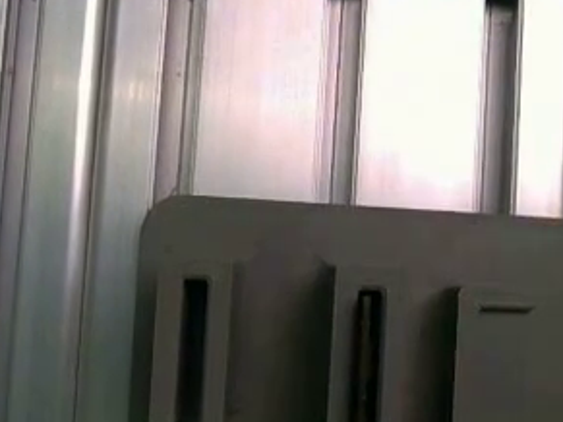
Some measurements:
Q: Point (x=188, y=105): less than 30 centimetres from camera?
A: Yes
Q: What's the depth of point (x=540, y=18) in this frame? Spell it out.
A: Nineteen centimetres
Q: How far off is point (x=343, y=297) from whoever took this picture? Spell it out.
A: Seventeen centimetres
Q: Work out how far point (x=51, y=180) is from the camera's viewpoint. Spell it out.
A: Nineteen centimetres
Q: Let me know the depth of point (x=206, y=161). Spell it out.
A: Nineteen centimetres
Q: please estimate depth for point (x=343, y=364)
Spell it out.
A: Seventeen centimetres
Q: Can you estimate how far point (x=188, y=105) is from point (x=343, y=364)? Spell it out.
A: Eight centimetres
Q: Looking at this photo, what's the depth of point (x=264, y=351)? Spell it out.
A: Eighteen centimetres
